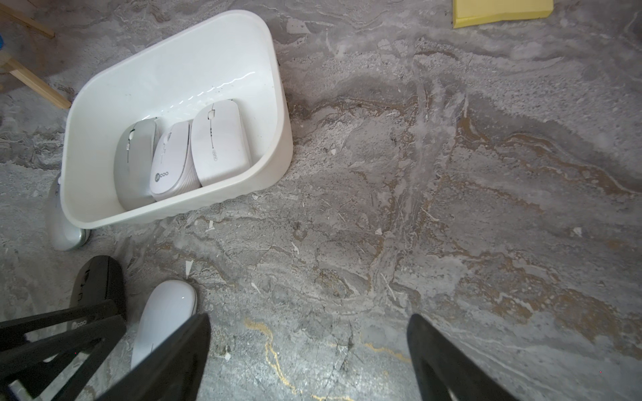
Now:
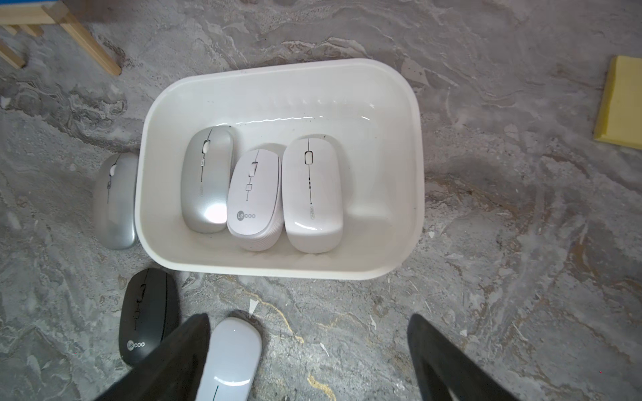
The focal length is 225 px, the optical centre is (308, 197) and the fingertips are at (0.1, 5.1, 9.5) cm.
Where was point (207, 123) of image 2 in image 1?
[135, 119]
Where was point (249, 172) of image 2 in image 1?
[164, 141]
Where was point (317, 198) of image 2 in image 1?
[219, 142]
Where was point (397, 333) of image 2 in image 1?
[318, 252]
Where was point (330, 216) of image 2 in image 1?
[233, 155]
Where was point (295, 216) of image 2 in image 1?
[202, 163]
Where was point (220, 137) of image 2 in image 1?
[145, 125]
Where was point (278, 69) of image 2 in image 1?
[164, 41]
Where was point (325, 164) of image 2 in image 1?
[225, 115]
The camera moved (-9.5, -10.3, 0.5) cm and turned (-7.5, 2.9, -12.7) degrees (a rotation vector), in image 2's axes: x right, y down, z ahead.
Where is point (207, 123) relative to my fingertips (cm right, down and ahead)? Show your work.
In image 1: (135, 119)
Lens distortion: small
Without the rotation = (135, 119) rotated by (7.5, -2.9, 12.7) degrees = (131, 38)
Disparity in y = 38 − 123 = -85 px
Pixels from centre = 38 − 197 = -159 px
Depth = (focal length × move down − pixels from centre × move ahead) ÷ disparity = (225 × (-10.3) − (-159) × 0.5) ÷ (-85) = (-2317.5 − (-79.5)) ÷ (-85) = -2238 ÷ (-85) = 26.3 cm
Right of the camera ≈ -11.8 cm
Down from the camera ≈ -8.1 cm
From the fingertips = (right, down, depth) − fingertips = (-11.8, -8.1, 26.3) − (0.1, 5.1, 9.5) = (-11.9, -13.2, 16.8) cm
Between the fingers? no
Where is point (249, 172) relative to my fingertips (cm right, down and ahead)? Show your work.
In image 1: (164, 141)
Lens distortion: small
Without the rotation = (164, 141) rotated by (7.5, -2.9, 12.7) degrees = (160, 71)
Disparity in y = 71 − 172 = -101 px
Pixels from centre = 71 − 197 = -126 px
Depth = (focal length × move down − pixels from centre × move ahead) ÷ disparity = (225 × (-10.3) − (-126) × 0.5) ÷ (-101) = (-2317.5 − (-63)) ÷ (-101) = -2254.5 ÷ (-101) = 22.3 cm
Right of the camera ≈ -5.8 cm
Down from the camera ≈ -2.3 cm
From the fingertips = (right, down, depth) − fingertips = (-5.8, -2.3, 22.3) − (0.1, 5.1, 9.5) = (-5.9, -7.4, 12.8) cm
Between the fingers? no
